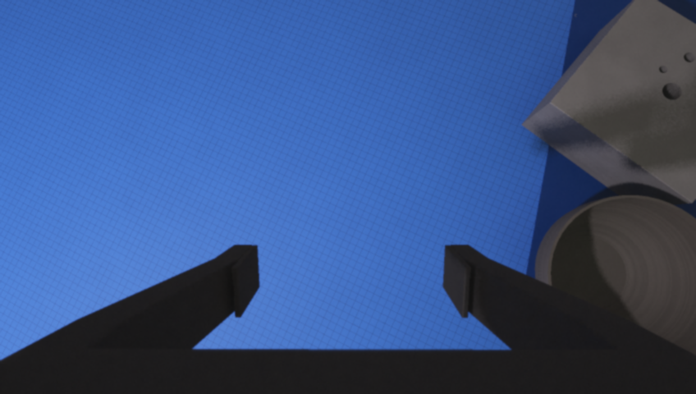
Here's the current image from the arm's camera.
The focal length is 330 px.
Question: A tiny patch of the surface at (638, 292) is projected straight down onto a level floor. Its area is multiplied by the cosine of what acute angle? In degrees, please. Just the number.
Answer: 38

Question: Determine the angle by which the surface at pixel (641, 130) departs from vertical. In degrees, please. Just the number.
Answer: 90

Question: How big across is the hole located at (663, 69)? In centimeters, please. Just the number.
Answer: 0.7

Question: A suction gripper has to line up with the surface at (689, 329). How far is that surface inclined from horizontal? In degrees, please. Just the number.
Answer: 81

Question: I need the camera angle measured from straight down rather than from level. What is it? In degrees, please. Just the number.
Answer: 9

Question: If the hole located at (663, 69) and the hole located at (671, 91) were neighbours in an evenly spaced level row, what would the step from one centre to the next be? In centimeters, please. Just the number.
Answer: 2.2

